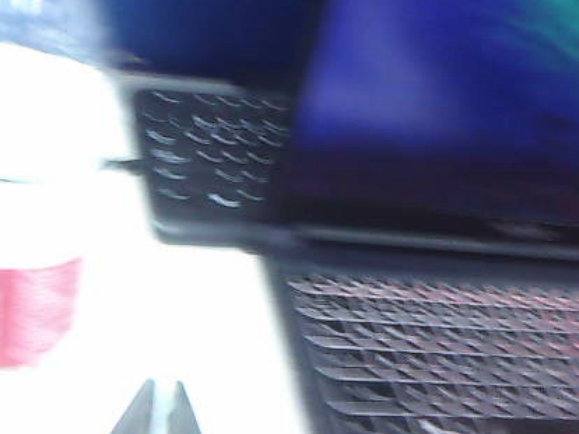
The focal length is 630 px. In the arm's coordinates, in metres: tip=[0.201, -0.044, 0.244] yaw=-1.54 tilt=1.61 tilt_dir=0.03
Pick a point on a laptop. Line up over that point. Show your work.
Laptop: pixel (465, 354)
Spot straight below the gripper: below the picture
Error right in the picture ~ 0.169 m
Error up in the picture ~ 0.183 m
Picture right, in the arm's axes = (cos(yaw), sin(yaw)) = (cos(-1.54), sin(-1.54)) = (0.031, -1.000)
Picture up, in the arm's axes = (-sin(yaw), cos(yaw)) = (1.000, 0.031)
Move = error right * picture right + error up * picture up = 0.169 * (0.031, -1.000) + 0.183 * (1.000, 0.031) = (0.188, -0.163) m
Target = tip + move = (0.201, -0.044) + (0.188, -0.163) = (0.389, -0.207) m
Length of the move = sqrt(0.188**2 + (-0.163)**2) = 0.249 m
Lined up before moving (within 0.02 m)? 0.249 >= 0.02, so no
